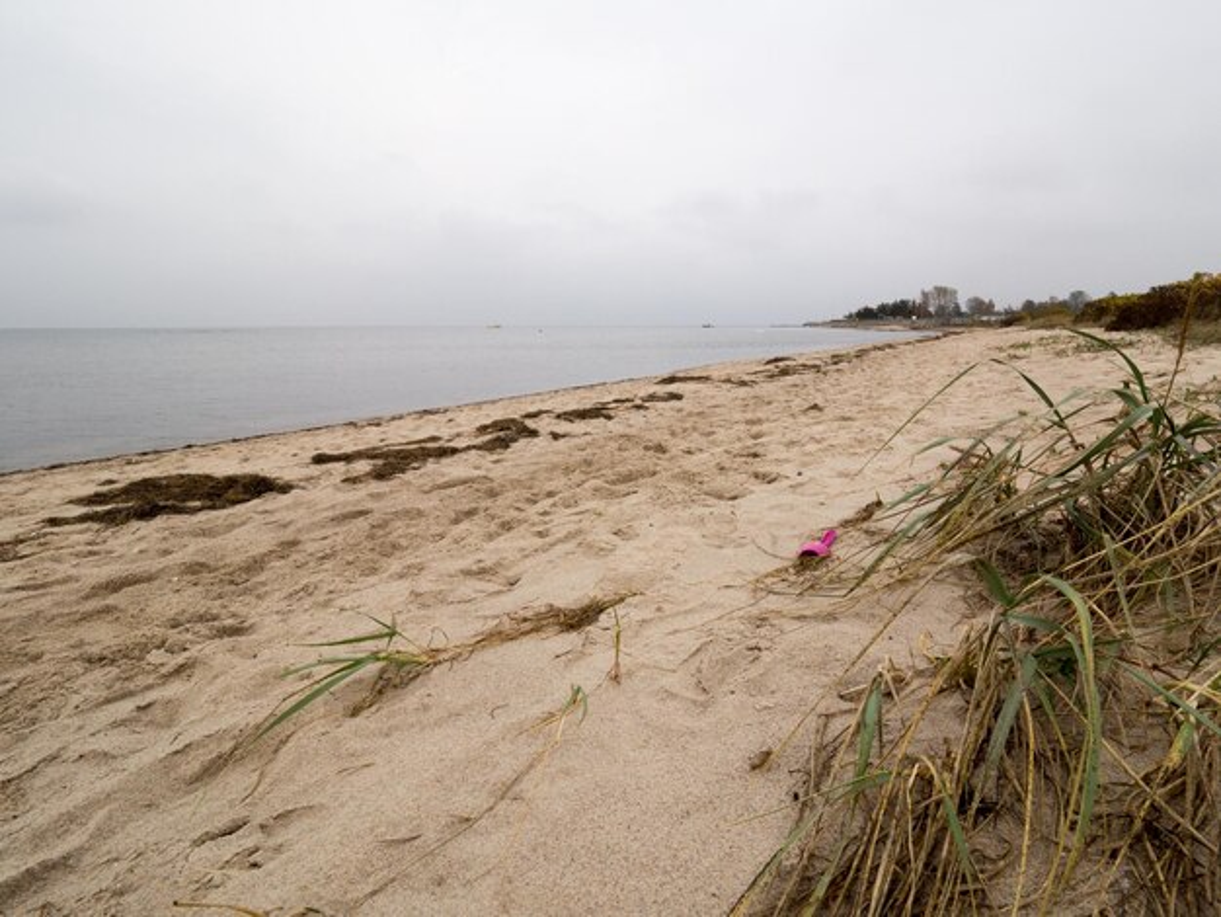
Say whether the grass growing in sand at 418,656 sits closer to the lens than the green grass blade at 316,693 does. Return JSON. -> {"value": false}
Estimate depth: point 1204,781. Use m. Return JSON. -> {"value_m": 1.23}
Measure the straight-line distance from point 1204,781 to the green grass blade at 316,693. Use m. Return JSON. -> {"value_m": 1.92}
